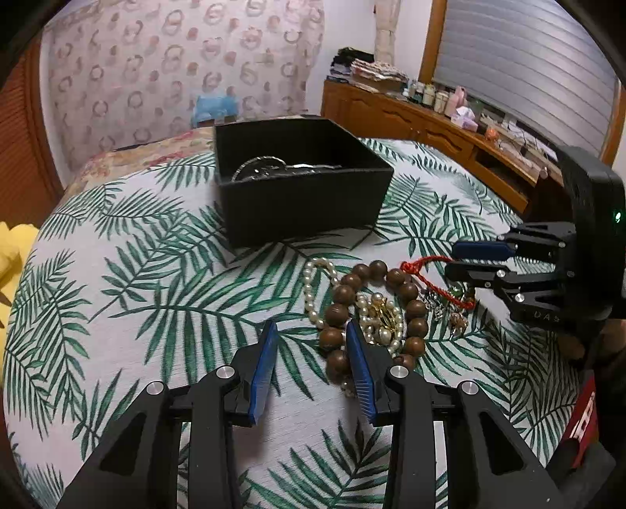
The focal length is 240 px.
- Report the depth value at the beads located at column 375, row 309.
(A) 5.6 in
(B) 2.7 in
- (A)
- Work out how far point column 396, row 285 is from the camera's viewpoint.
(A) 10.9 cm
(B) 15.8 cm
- (B)
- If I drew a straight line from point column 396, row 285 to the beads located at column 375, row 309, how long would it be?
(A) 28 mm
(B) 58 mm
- (A)
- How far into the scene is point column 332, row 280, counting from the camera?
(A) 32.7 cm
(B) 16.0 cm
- (B)
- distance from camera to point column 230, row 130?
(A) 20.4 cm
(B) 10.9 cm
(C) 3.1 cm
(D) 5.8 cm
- (A)
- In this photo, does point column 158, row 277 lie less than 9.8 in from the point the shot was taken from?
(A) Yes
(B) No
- (A)
